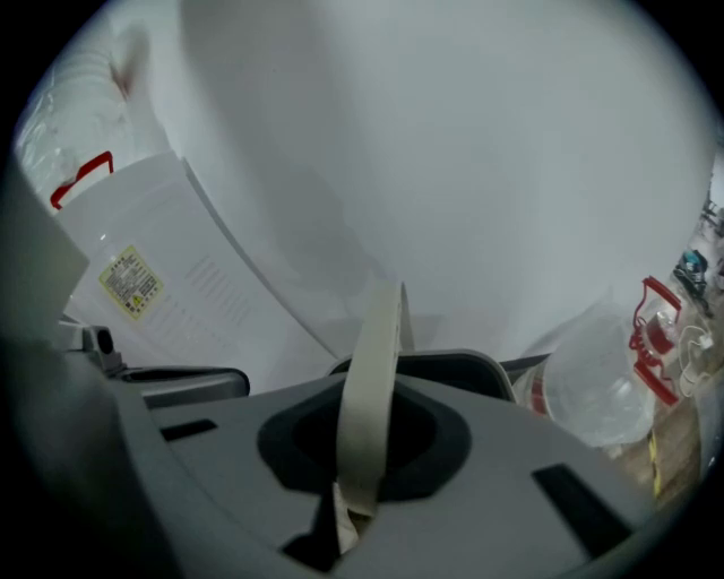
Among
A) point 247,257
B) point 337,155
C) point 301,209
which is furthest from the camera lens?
point 247,257

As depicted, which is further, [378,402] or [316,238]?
[316,238]

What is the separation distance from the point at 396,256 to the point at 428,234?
0.166ft

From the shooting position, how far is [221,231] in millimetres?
221

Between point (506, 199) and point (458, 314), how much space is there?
20.7 cm

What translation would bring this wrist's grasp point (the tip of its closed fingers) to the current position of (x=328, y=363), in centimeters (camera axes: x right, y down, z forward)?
(-11.0, 17.9, 38.5)

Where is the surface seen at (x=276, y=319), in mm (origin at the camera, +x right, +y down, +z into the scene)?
(-192, 66, 334)

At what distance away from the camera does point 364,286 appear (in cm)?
27.7

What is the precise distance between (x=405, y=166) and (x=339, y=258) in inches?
5.76

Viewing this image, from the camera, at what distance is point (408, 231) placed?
0.645 feet

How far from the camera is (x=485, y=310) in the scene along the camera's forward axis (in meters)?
0.270

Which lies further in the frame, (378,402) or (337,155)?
(337,155)

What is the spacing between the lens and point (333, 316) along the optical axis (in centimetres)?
35.5

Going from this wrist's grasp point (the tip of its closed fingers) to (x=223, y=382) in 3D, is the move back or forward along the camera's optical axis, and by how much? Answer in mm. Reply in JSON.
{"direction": "back", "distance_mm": 29}

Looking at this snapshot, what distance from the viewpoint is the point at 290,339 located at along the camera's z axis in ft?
1.205

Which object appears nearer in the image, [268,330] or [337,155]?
[337,155]

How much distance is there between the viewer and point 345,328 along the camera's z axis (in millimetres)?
382

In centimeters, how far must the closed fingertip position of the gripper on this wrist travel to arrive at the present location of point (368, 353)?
2.2

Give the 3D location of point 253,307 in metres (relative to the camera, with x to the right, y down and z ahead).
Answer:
(-0.213, 0.035, 0.286)

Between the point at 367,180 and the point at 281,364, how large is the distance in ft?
1.263

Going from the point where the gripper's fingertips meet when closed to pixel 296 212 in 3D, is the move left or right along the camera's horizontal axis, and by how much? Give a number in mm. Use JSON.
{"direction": "left", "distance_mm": 83}

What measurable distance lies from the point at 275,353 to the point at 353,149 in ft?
1.249

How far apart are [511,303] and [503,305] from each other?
0.015 meters

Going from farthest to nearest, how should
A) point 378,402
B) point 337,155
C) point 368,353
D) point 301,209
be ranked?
point 301,209 > point 337,155 > point 368,353 > point 378,402

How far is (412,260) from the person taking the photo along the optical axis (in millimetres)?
226

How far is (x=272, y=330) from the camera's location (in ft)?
1.061

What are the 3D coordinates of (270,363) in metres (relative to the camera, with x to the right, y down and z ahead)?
(-0.202, 0.159, 0.315)
